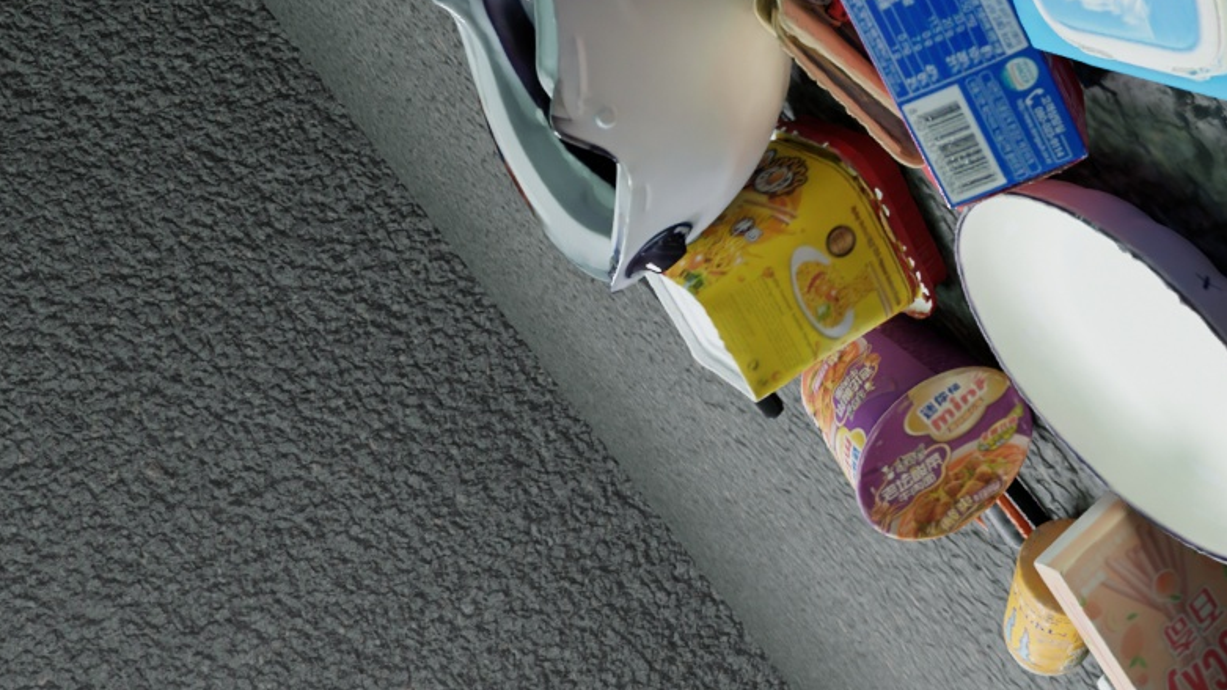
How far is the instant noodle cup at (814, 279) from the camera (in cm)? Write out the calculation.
Opposite edges: (670, 317), (909, 190)
Physical size ≈ 14.4 cm
Size in the image = sqrt((909 - 670)^2 + (317 - 190)^2) = 271 px
Focal length ≈ 1440 px
Distance = focal length * physical size / size in the image = 1440 * 14.4 / 271 = 76.5 cm
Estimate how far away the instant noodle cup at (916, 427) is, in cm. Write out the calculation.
Opposite edges: (866, 334), (976, 518)
Physical size ≈ 12.1 cm
Size in the image = sqrt((976 - 866)^2 + (518 - 334)^2) = 214 px
Distance = focal length * physical size / size in the image = 1440 * 12.1 / 214 = 81.4 cm
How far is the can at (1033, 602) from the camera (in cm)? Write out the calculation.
Opposite edges: (1043, 523), (1056, 676)
Physical size ≈ 9.2 cm
Size in the image = sqrt((1056 - 1043)^2 + (676 - 523)^2) = 154 px
Distance = focal length * physical size / size in the image = 1440 * 9.2 / 154 = 86.0 cm
